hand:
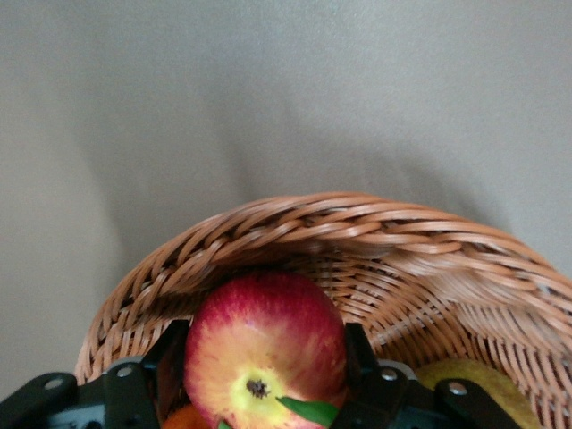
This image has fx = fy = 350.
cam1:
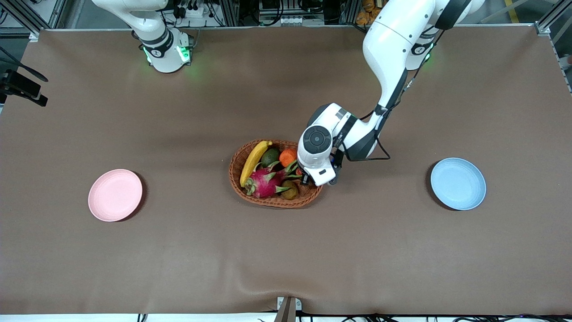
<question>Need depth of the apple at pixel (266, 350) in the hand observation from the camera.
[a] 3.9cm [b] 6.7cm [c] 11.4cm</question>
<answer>c</answer>
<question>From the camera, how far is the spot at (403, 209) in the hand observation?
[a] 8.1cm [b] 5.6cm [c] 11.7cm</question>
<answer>c</answer>
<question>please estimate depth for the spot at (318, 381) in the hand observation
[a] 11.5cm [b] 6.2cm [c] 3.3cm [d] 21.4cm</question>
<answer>a</answer>
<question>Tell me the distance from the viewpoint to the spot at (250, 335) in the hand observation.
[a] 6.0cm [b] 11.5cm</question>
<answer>b</answer>
